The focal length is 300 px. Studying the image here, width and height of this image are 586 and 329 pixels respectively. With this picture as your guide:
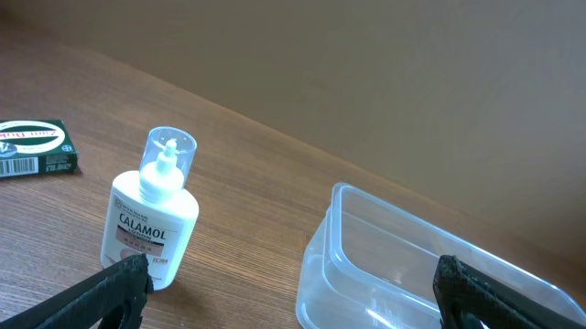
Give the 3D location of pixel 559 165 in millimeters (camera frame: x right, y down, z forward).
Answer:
(579, 2, 641)

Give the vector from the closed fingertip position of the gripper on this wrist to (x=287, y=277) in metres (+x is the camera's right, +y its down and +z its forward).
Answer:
(-0.007, 0.086, 0.222)

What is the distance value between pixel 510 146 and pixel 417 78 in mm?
265

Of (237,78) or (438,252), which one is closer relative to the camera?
(438,252)

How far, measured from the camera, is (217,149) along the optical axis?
462 millimetres

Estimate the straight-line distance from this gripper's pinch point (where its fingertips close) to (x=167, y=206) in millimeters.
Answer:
132

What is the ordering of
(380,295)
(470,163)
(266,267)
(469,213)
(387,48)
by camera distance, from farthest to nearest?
1. (469,213)
2. (470,163)
3. (387,48)
4. (266,267)
5. (380,295)

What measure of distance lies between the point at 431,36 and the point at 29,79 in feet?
2.05

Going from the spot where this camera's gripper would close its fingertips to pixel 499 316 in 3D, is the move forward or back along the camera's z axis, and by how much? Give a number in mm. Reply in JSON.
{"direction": "back", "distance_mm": 29}

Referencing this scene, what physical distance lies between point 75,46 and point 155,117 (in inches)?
9.55

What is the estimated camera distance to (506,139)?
614 mm

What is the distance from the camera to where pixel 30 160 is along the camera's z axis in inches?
10.68

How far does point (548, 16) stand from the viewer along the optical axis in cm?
49.7

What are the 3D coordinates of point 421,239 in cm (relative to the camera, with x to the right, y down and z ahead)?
(15.2, 8.9, 35.3)

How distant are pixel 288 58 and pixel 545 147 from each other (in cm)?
56.7

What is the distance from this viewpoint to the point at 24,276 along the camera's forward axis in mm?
212

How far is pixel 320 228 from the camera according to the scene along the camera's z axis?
0.31m

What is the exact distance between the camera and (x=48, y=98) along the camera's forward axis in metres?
0.39

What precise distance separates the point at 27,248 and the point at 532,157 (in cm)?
83.0

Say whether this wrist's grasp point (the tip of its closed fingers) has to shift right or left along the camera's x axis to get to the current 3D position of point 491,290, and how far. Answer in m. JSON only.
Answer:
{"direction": "right", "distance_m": 0.048}

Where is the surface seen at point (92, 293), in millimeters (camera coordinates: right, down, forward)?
(-48, 30, 69)

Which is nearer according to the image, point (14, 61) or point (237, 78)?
point (14, 61)

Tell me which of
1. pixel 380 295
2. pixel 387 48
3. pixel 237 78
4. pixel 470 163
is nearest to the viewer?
pixel 380 295

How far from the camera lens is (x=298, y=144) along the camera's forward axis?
61.4 cm

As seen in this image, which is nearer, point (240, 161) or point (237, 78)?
point (240, 161)

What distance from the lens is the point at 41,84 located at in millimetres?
401

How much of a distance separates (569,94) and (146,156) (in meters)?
0.73
